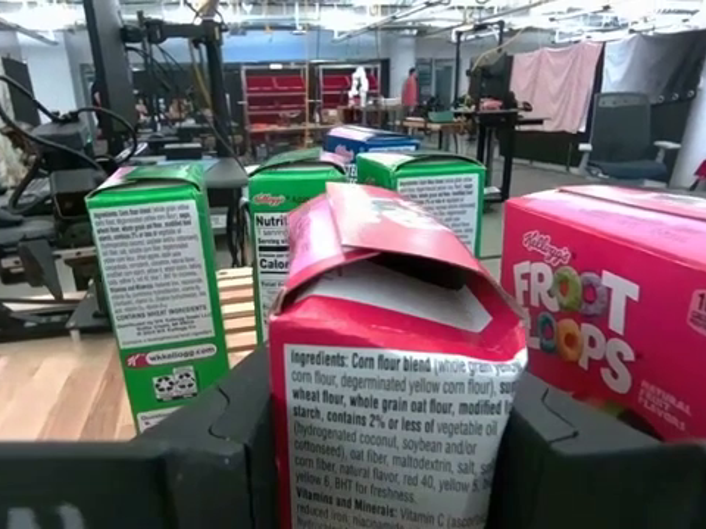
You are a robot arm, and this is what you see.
- How much distance separates the camera from the surface at x=592, y=287? Tell me briefly.
- The camera is 11.3 centimeters from the surface at x=592, y=287.
- Locate a red box and estimate the distance from the camera (centimeters).
- x=390, y=384, 7.0 centimeters
- Need to know the nearer one: the surface at x=316, y=185 or the surface at x=647, y=197. Tell me briefly.
- The surface at x=647, y=197 is nearer.
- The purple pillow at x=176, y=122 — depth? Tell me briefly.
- I can't find the purple pillow in this picture.
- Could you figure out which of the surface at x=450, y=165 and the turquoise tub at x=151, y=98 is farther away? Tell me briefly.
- I don't see a turquoise tub.
